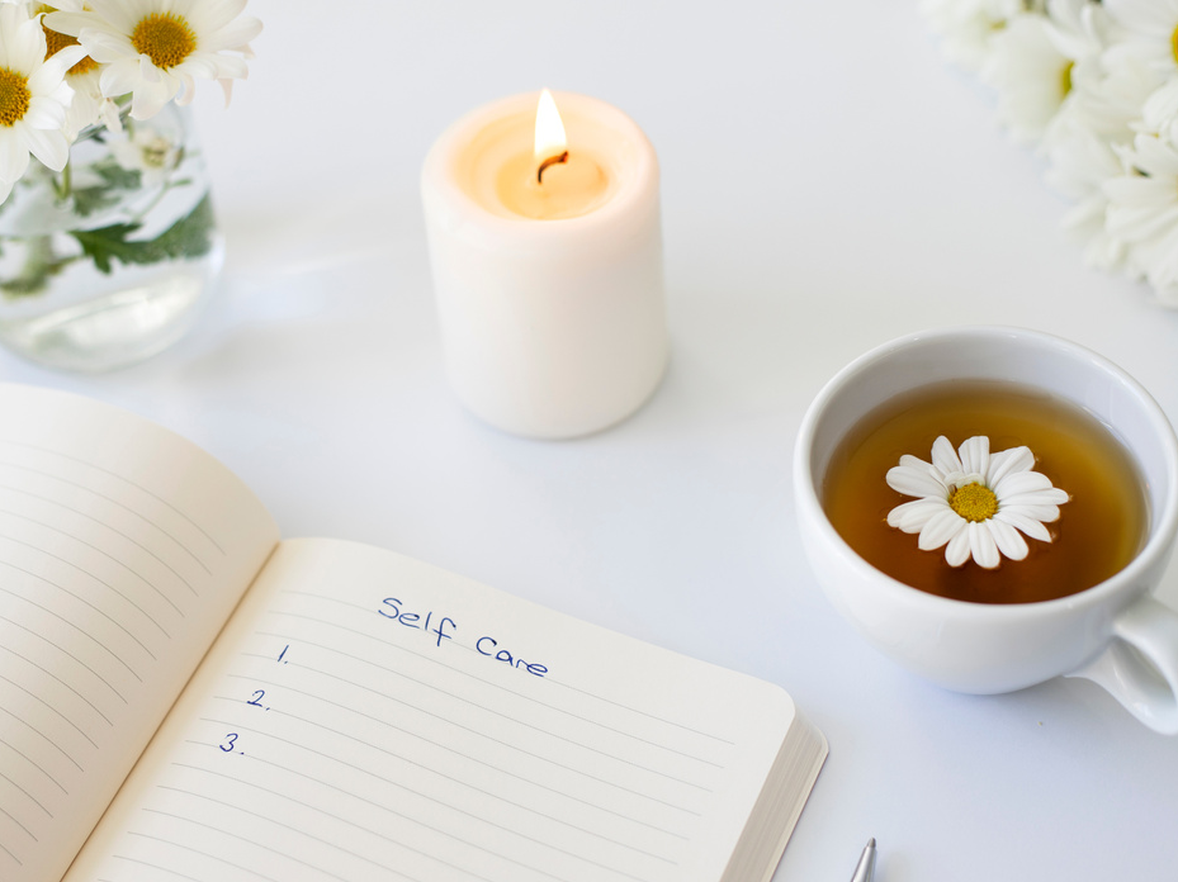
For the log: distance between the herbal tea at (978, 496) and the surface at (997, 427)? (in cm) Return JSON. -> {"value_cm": 2.5}
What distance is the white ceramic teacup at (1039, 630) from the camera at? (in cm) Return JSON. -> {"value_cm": 42.8}
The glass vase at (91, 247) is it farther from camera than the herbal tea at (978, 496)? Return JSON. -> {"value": true}
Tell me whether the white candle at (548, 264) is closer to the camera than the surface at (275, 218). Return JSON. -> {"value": true}
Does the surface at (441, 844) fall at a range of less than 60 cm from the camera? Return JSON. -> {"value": true}
